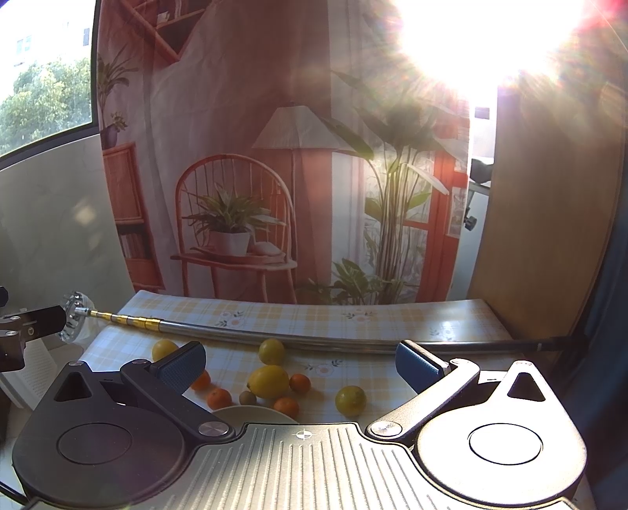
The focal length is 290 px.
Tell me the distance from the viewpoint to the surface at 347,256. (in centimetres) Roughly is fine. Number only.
89

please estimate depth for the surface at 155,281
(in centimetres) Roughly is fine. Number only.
109

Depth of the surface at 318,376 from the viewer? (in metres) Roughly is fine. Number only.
0.48

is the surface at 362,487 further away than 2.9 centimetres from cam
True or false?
True.

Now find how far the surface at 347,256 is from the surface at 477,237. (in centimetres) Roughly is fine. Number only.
51

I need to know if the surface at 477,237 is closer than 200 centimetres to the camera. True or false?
True.

